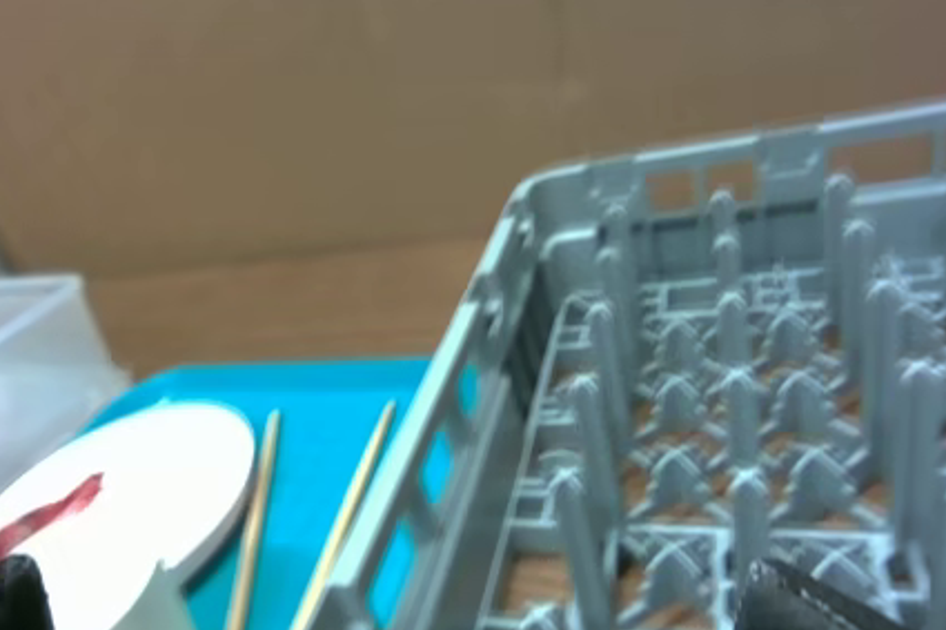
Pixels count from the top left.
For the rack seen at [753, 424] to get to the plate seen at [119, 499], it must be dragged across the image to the left.
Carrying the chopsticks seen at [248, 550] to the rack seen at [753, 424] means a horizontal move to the right in the frame.
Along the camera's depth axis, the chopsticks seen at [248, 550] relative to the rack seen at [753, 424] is farther.
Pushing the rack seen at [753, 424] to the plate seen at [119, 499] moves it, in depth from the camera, farther
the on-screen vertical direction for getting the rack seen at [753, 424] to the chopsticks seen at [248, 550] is down
